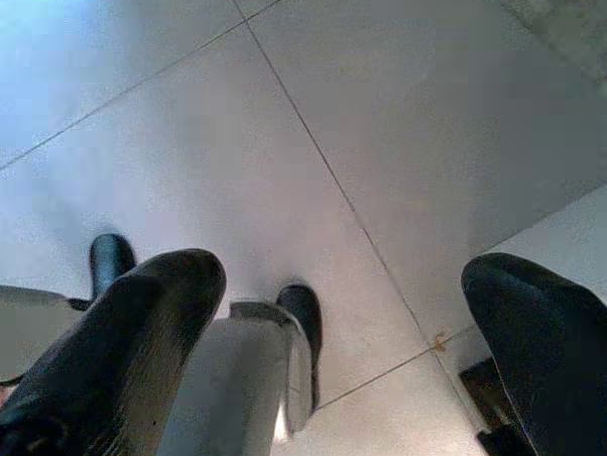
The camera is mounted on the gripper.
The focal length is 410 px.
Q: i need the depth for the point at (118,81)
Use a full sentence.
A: From the look of it, the point at (118,81) is 61.6 centimeters from the camera.
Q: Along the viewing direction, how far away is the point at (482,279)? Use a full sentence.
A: From the viewpoint of this photo, the point at (482,279) is 9.2 centimeters away.
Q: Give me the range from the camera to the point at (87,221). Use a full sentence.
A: The point at (87,221) has a depth from the camera of 62.2 centimeters.
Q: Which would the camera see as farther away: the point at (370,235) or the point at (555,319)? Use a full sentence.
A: Ranking the point at (370,235) and the point at (555,319) by depth, the farther comes out as the point at (370,235).
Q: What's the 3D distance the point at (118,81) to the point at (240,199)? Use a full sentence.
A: Measured in 3D, the distance from the point at (118,81) to the point at (240,199) is 26.0 centimeters.
